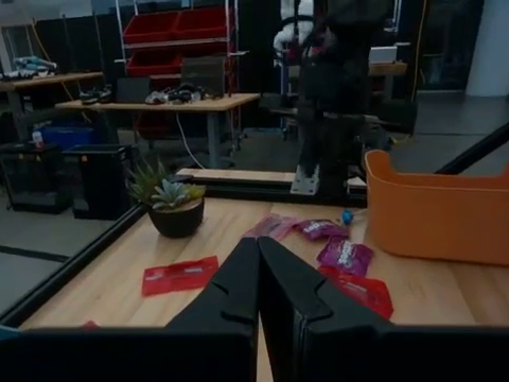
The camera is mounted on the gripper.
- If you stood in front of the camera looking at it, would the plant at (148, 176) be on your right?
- yes
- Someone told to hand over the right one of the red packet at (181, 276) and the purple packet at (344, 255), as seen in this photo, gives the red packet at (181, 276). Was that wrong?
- yes
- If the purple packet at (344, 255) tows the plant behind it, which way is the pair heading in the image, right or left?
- right
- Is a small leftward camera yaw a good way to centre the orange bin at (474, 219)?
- no
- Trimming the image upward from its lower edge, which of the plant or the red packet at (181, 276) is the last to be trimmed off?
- the plant
